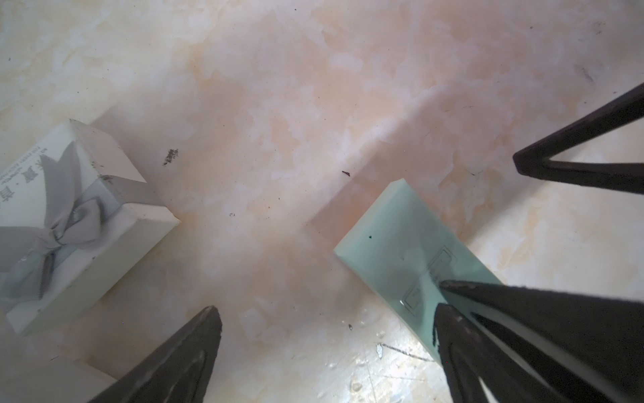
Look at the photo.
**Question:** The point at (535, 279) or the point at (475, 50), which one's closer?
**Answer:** The point at (535, 279).

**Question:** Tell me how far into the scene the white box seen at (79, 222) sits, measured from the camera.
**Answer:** Approx. 4 in.

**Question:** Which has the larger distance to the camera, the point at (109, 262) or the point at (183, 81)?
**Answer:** The point at (183, 81).

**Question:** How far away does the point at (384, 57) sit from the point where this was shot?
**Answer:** Approx. 7 in.

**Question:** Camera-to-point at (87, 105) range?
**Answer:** Approx. 6 in.

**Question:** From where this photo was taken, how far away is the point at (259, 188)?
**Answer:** Approx. 6 in.

